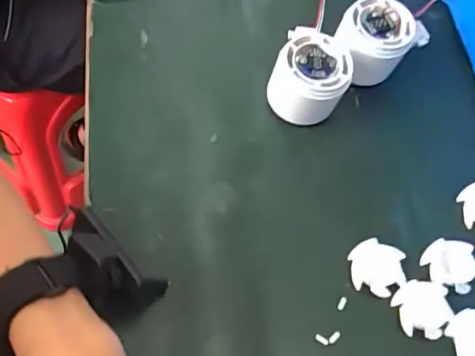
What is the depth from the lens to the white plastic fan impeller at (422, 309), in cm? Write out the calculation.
Edges: (391, 306), (450, 306)
Actual span across the view ≈ 4.3 cm
Apparent span = 450 − 391 = 59 px
Focal length ≈ 490 px
Distance = focal length × actual span / apparent span = 490 × 4.3 / 59 = 35.7 cm
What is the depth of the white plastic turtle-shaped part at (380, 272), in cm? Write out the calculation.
Edges: (376, 238), (376, 297)
Actual span across the view ≈ 4.3 cm
Apparent span = 297 − 238 = 59 px
Distance = focal length × actual span / apparent span = 490 × 4.3 / 59 = 35.7 cm
